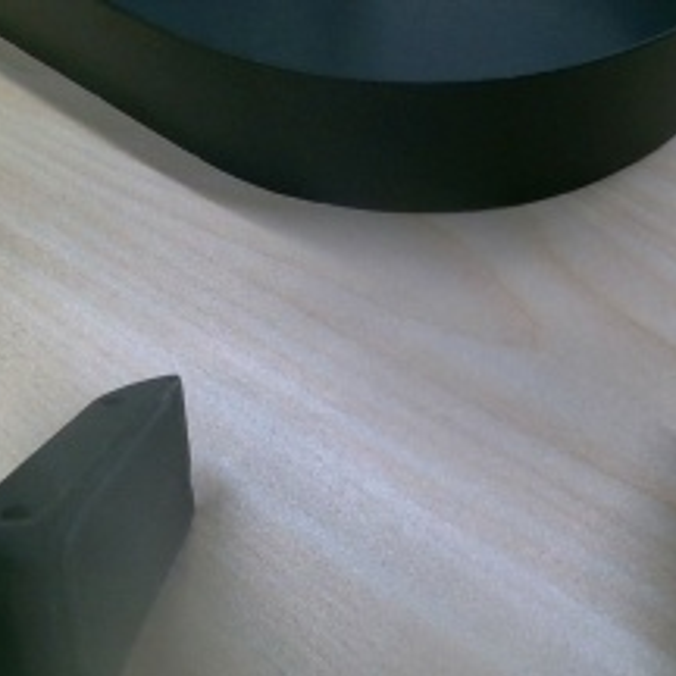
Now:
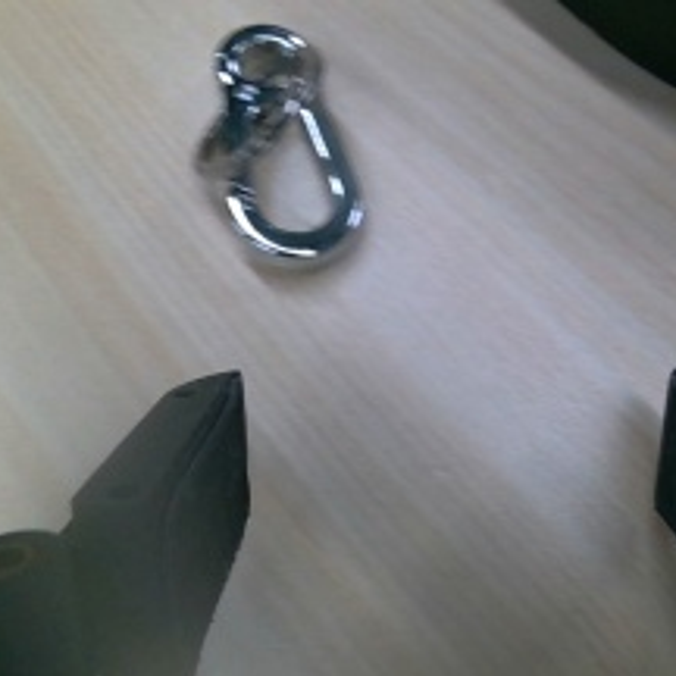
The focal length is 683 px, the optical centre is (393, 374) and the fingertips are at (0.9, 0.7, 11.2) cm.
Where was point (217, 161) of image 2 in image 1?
out of view
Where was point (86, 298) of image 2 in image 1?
out of view
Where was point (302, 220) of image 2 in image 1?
out of view
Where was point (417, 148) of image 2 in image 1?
[25, 276]
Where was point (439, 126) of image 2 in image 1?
[47, 253]
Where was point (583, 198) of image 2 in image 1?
[190, 297]
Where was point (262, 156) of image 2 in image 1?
out of view
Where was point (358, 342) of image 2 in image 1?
out of view
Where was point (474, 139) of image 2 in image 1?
[82, 259]
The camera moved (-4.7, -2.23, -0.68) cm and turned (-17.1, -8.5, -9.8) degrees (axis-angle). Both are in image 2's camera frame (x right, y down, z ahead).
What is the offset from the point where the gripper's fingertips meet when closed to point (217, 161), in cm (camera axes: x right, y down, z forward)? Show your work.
In image 1: out of view, so can't triangulate
Estimated depth ≈ 12.9 cm
Right of the camera = (x - centre x) * depth / focal length = (217 - 393) * 12.9 / 683 = -3.3 cm
Down from the camera = (y - centre y) * depth / focal length = (161 - 374) * 12.9 / 683 = -4.0 cm
Offset = (right, down, depth) - fingertips = (-3.3, -4.0, 12.9) - (0.9, 0.7, 11.2) = (-4.2, -4.7, 1.7) cm
Is that point where the fingertips would close? no
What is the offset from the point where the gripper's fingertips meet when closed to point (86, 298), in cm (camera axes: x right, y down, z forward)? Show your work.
In image 1: out of view, so can't triangulate
Estimated depth ≈ 12.7 cm
Right of the camera = (x - centre x) * depth / focal length = (86 - 393) * 12.7 / 683 = -5.7 cm
Down from the camera = (y - centre y) * depth / focal length = (298 - 374) * 12.7 / 683 = -1.4 cm
Offset = (right, down, depth) - fingertips = (-5.7, -1.4, 12.7) - (0.9, 0.7, 11.2) = (-6.6, -2.1, 1.5) cm
Is that point where the fingertips would close? no
